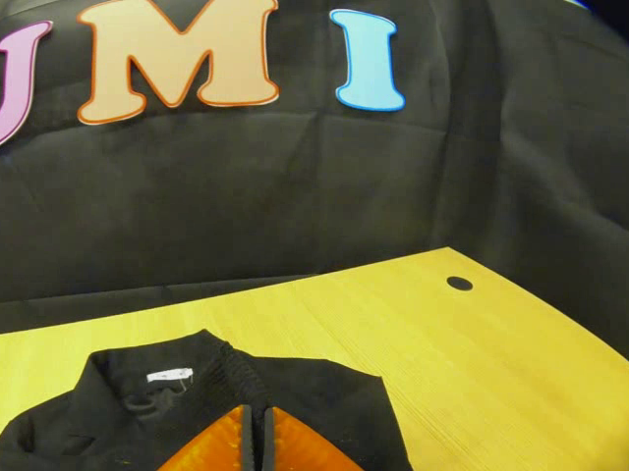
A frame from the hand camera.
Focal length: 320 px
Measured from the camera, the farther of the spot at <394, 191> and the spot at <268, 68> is the spot at <394, 191>.
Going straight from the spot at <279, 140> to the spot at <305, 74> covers 15.4 centimetres.
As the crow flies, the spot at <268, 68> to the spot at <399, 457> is 62.0 centimetres.
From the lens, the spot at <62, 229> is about 40.8 centimetres away.
